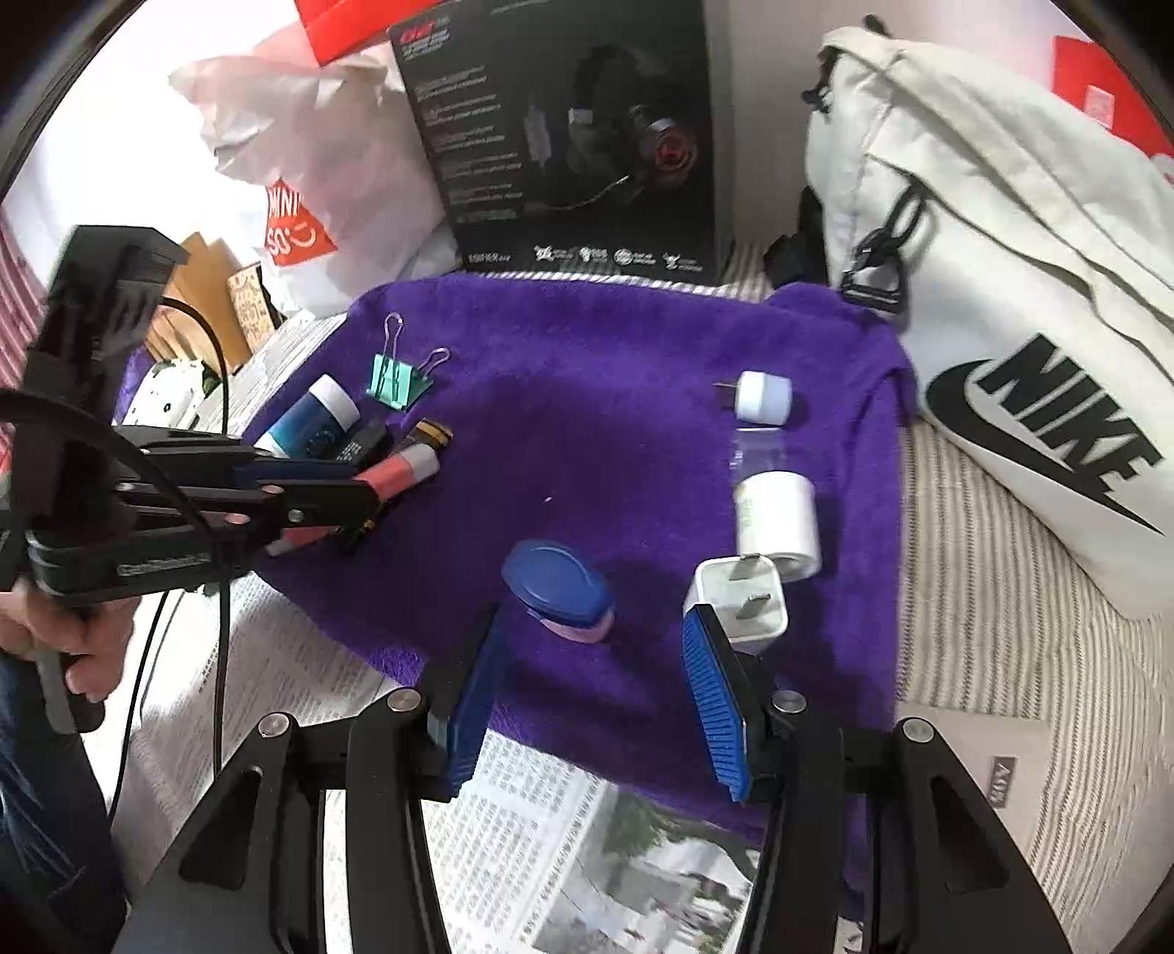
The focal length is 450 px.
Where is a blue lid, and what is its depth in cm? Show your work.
Pixel: (544, 574)
Edge pixels: (535, 611), (579, 557)
Apparent size = √((579 - 535)² + (611 - 557)²) = 70 px
Actual size ≈ 2.1 cm
Depth = focal length · actual size / apparent size = 450 · 2.1 / 70 = 13.5 cm
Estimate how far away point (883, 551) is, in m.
0.12
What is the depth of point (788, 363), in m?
0.20
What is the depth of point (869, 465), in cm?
15.2
